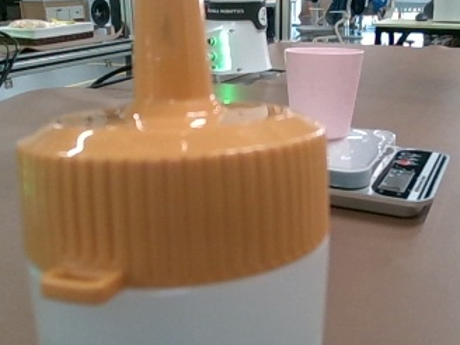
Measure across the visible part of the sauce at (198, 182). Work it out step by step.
Actual span ≈ 4.8 cm
Opposite edges: (20, 182), (326, 182)
Span in pixels = 326 - 20 = 306 px
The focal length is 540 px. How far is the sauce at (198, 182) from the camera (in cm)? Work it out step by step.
Distance from the camera = focal length · actual span / span in pixels = 540 · 4.8 / 306 = 8.5 cm
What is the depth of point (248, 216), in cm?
7.8
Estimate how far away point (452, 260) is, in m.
0.373
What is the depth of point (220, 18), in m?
1.073
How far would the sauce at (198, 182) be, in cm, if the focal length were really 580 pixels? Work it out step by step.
Distance from the camera = focal length · actual span / span in pixels = 580 · 4.8 / 306 = 9.1 cm
